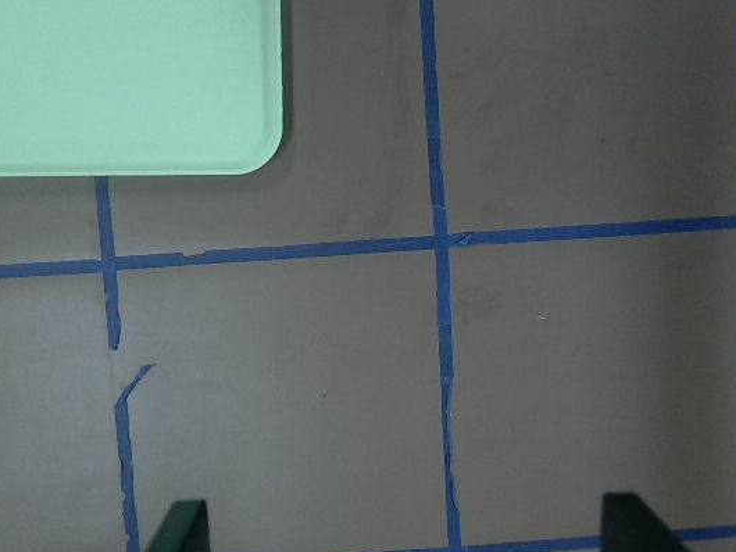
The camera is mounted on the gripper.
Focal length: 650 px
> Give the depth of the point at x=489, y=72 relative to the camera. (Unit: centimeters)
46.9 centimetres.
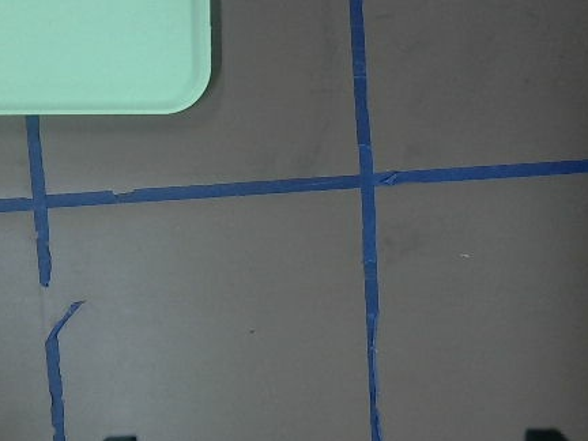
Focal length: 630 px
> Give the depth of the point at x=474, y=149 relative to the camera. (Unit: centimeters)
47.6 centimetres.
